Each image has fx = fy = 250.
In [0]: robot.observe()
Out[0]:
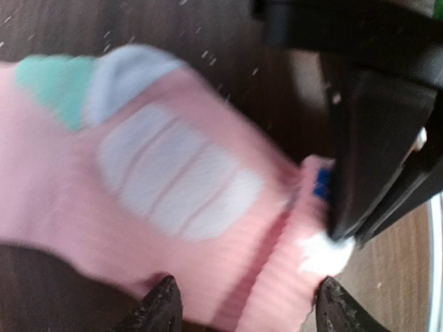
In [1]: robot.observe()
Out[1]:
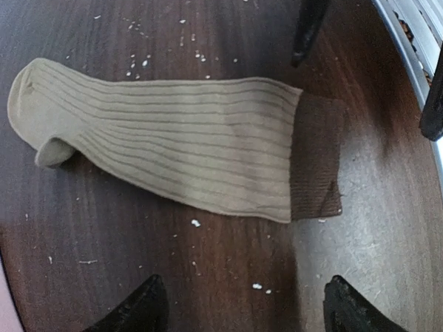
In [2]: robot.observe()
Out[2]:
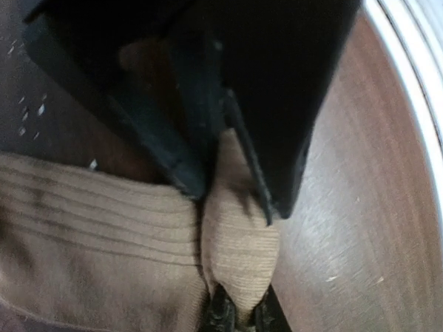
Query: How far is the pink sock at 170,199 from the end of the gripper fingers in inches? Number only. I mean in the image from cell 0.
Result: 1.9
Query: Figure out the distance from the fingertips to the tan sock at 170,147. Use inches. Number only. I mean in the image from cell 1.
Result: 3.7
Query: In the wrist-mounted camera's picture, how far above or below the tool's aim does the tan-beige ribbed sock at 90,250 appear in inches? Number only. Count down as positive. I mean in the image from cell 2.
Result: -0.6
